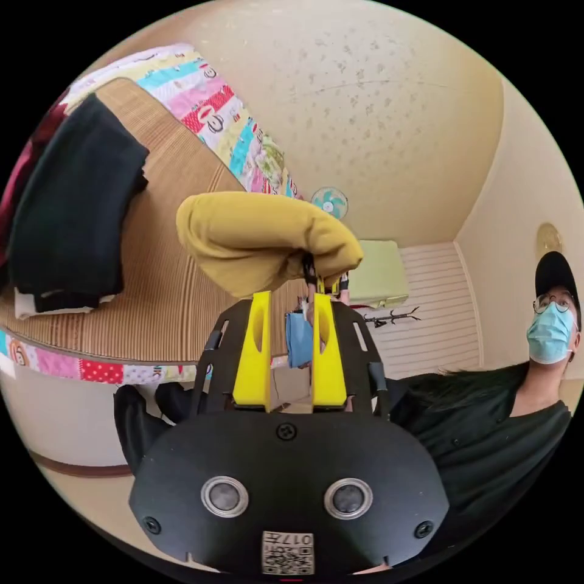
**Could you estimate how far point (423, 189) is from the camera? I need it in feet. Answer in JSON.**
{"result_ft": 4.5}

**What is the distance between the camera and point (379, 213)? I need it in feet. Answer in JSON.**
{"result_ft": 6.1}

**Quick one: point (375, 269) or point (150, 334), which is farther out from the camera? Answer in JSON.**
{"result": "point (375, 269)"}

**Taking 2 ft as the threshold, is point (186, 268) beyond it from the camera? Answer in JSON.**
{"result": false}

